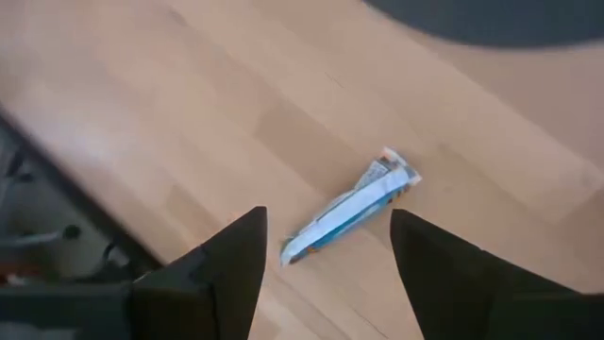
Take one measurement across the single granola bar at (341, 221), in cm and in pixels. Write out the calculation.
Real size ≈ 13.2 cm
Edge pixels: (301, 259), (405, 161)
Apparent size = √((405 - 301)² + (259 - 161)²) = 143 px
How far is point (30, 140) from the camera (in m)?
0.42
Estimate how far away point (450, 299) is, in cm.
7.0
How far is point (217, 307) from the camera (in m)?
0.06
